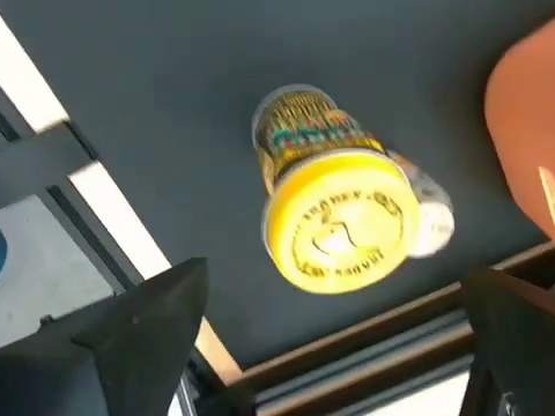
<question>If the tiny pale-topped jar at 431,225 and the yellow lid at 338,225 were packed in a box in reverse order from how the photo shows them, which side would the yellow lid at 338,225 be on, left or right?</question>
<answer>Right.</answer>
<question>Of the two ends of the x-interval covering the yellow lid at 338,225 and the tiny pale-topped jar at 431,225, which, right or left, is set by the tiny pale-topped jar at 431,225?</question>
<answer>Right.</answer>
